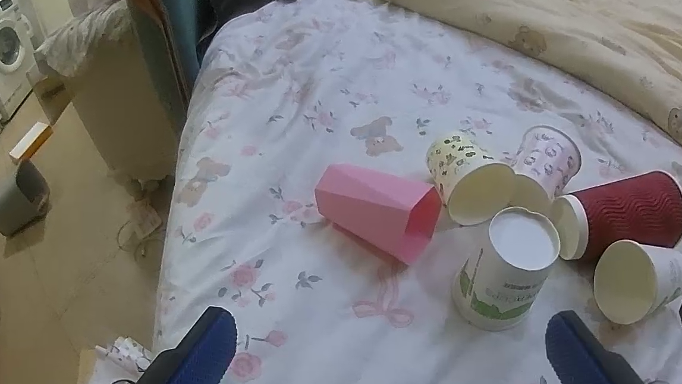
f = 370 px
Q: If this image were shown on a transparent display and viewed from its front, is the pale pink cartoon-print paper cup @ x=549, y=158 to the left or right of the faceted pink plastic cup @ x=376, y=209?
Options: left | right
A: right
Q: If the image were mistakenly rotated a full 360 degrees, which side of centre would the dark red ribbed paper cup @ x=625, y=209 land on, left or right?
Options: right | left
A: right
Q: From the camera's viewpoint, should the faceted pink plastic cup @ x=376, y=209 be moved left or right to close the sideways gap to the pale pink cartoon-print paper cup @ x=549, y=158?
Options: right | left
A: right
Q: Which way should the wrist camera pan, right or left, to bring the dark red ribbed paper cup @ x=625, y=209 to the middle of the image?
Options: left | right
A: right
